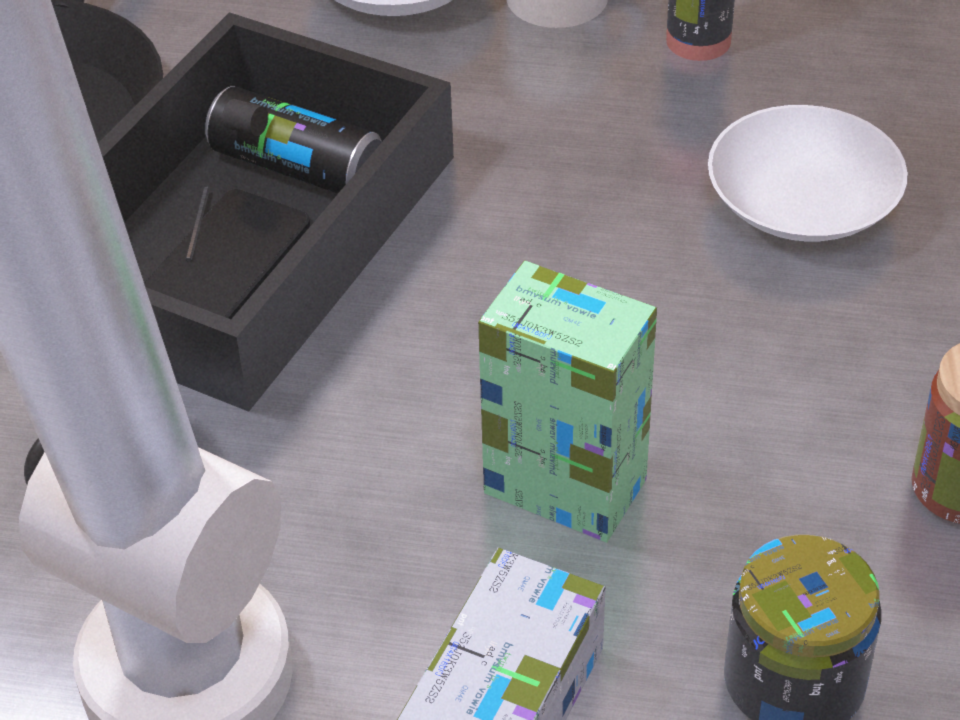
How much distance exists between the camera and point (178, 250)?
1450mm

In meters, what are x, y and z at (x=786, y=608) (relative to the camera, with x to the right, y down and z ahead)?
(0.175, 0.142, 1.112)

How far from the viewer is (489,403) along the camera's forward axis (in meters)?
1.23

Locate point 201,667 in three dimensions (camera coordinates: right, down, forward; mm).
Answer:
(-163, 180, 1139)

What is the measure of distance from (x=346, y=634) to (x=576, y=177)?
17.97 inches

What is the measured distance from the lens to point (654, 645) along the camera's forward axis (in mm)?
1212

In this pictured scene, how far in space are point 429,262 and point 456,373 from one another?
0.378 ft

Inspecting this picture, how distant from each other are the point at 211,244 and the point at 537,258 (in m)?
0.24

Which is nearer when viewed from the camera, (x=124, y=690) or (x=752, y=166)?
(x=124, y=690)

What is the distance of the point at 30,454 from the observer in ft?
4.09

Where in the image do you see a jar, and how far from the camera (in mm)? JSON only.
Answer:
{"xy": [802, 631], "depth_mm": 1101}

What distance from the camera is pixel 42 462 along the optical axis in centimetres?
106.7

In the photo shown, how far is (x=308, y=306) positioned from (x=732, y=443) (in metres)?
0.31

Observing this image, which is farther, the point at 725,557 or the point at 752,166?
the point at 752,166

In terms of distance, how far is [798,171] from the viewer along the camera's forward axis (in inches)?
59.28

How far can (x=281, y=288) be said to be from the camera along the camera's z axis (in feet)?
4.38

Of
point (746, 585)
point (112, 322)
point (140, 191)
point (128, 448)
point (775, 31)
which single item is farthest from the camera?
point (775, 31)

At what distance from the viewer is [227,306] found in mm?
1409

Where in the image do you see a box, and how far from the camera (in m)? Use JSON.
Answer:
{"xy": [566, 398], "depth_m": 1.186}
